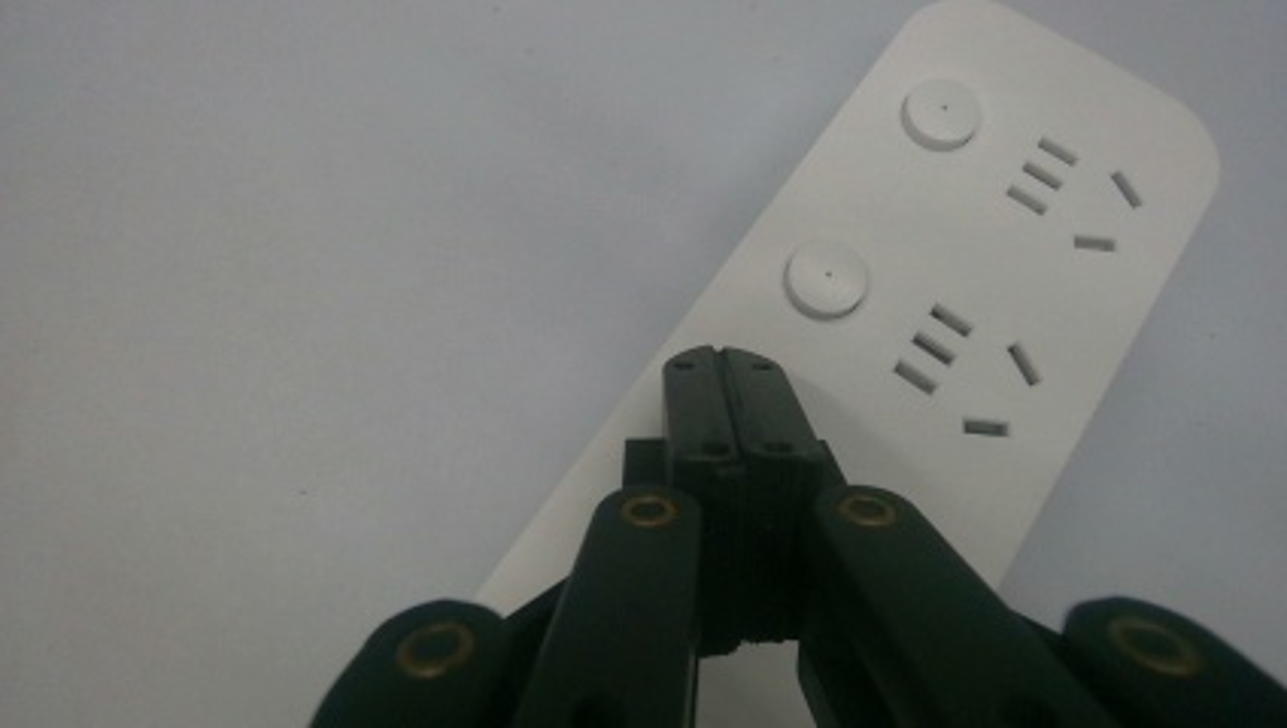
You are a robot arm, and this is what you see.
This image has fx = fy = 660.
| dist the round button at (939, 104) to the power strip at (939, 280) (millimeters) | 35 |
